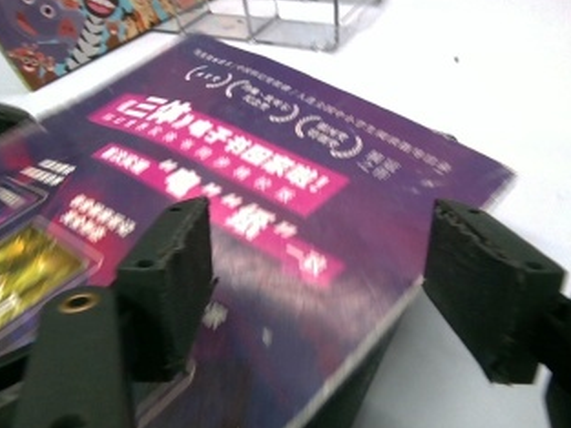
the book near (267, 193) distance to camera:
14.5 cm
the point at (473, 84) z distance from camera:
25.7 cm
